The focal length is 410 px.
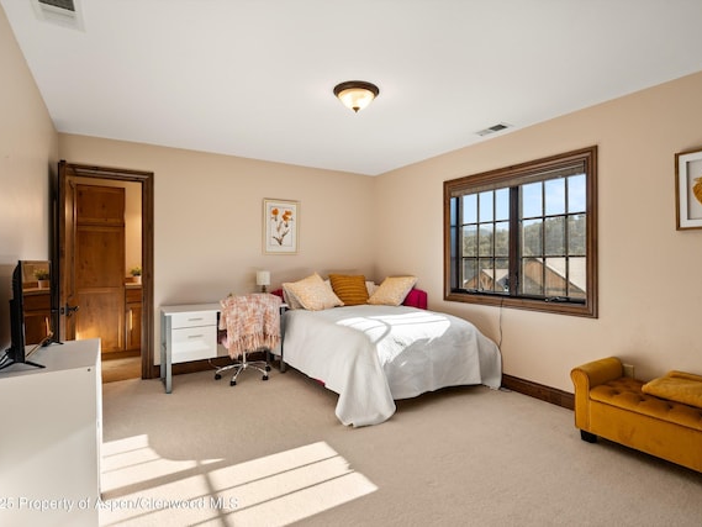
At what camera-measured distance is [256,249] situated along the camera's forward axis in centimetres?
506

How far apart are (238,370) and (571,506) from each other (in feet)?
10.9

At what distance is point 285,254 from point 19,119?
312cm

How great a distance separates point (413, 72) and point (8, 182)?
2427mm

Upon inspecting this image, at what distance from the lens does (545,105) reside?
3.26 meters

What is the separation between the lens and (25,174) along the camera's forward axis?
259 cm

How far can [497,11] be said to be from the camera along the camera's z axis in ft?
6.75

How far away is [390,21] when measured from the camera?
85.0 inches

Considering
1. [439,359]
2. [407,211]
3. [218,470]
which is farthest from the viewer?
[407,211]

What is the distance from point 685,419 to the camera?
2.24 m

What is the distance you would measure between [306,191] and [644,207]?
3739 mm

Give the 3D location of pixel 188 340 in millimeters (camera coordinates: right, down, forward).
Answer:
(-1578, 742, 4028)

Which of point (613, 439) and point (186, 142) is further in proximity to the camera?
point (186, 142)

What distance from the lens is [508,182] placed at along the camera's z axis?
3983mm

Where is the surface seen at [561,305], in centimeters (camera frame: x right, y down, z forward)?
(184, 36, 351)

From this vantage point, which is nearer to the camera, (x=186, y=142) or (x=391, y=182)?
(x=186, y=142)

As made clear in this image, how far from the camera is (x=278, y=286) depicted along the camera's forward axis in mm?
5212

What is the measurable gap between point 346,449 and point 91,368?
1.61 m

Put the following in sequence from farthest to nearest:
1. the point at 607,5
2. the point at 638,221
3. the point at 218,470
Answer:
1. the point at 638,221
2. the point at 218,470
3. the point at 607,5

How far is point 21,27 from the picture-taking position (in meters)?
2.27

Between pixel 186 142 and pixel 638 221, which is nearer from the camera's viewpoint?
pixel 638 221

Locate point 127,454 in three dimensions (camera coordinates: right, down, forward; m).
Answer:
(-1.45, 1.24, 2.71)

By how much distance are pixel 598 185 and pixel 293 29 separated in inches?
102
